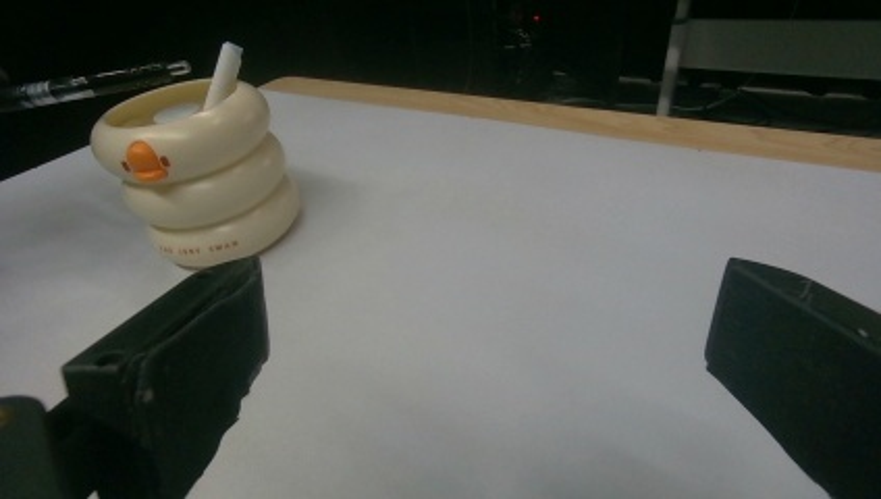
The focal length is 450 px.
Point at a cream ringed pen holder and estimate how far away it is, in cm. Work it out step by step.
Location: (200, 169)
Endpoints: (126, 200), (280, 144)
Apparent size = sqrt((280 - 126)**2 + (200 - 144)**2) = 164 px
Real size ~ 9.6 cm
Distance from the camera = focal length * real size / apparent size = 450 * 9.6 / 164 = 26.3 cm
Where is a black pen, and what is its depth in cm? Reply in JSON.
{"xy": [57, 90], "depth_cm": 24.2}
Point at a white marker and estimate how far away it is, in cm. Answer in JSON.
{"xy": [225, 80], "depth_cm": 28.3}
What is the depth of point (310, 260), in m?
0.30
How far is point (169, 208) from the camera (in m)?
0.26
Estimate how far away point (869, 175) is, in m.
0.29
